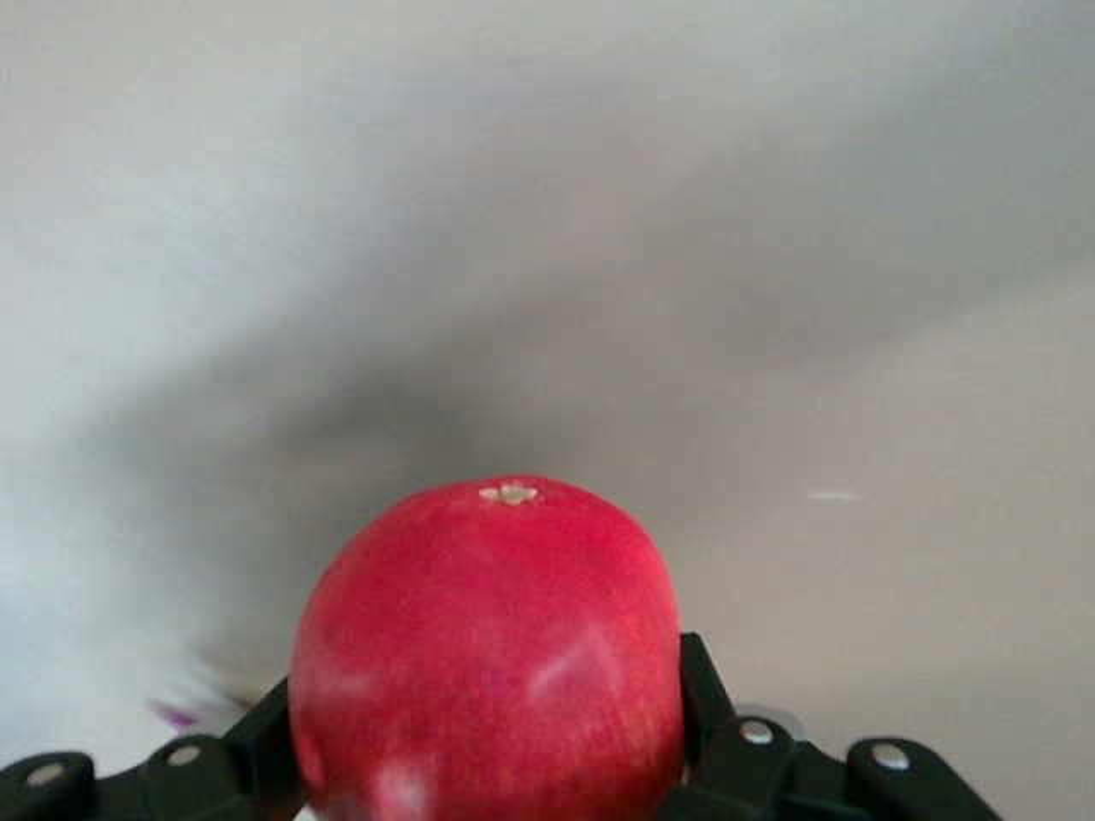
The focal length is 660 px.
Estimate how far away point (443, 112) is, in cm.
21.8
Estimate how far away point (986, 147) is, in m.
0.205
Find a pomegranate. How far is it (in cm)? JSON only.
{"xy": [485, 674], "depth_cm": 10.3}
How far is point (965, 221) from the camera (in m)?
0.217
